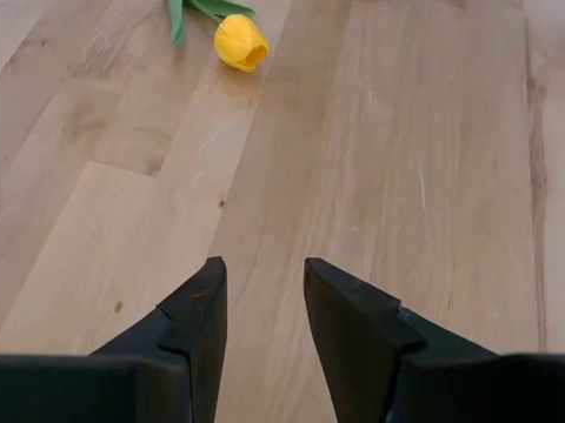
Width across the yellow flower at pixel (241, 46), please. [m]
0.038 meters
the depth at the yellow flower at pixel (241, 46)? [m]
0.251 meters
